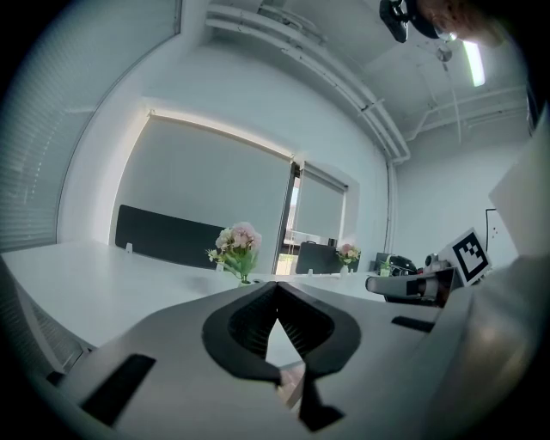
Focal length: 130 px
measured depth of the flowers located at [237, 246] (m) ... 0.36
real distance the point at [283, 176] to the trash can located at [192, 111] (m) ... Not visible
